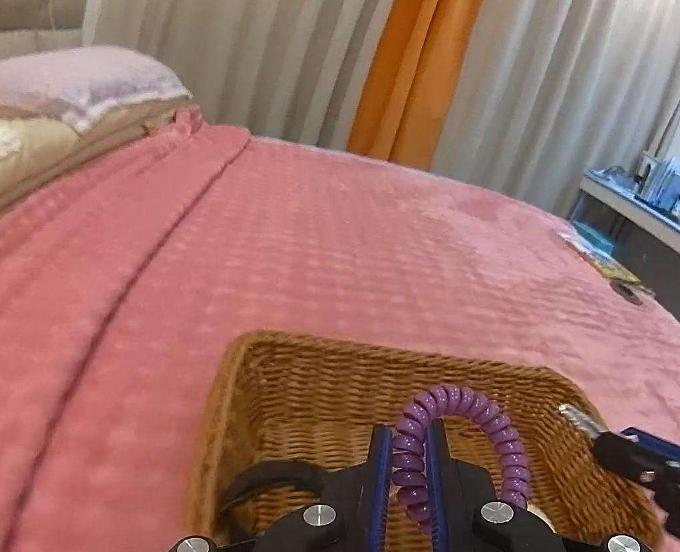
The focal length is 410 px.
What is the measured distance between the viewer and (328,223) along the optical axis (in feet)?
2.233

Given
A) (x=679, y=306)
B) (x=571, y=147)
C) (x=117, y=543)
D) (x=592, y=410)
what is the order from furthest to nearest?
(x=571, y=147)
(x=679, y=306)
(x=592, y=410)
(x=117, y=543)

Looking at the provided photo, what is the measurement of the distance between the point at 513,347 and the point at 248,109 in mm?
1661

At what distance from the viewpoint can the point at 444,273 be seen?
60.1 centimetres

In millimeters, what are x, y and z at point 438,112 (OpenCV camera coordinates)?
(434, -784, 1794)

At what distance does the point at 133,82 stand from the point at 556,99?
6.109ft

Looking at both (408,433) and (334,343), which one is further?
(334,343)

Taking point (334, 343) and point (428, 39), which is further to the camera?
point (428, 39)

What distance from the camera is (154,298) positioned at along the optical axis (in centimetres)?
38.8

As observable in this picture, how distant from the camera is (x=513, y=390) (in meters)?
0.304

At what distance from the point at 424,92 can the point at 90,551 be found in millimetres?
1935

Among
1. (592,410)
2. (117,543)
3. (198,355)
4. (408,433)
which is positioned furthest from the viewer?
(198,355)

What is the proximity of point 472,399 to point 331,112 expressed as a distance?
1831 millimetres

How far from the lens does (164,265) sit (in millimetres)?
447

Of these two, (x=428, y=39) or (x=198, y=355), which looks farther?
(x=428, y=39)

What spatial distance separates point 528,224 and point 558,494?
95.6 cm

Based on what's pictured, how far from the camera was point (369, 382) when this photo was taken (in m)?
0.292

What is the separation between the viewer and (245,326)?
1.253 ft

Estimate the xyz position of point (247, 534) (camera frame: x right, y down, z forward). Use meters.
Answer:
(-0.053, 0.129, 0.177)

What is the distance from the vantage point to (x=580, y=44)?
5.224 ft

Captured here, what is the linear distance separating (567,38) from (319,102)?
129.6cm

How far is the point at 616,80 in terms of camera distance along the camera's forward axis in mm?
1676

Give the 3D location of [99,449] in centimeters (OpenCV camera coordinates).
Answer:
(-16.9, 10.7, 22.5)
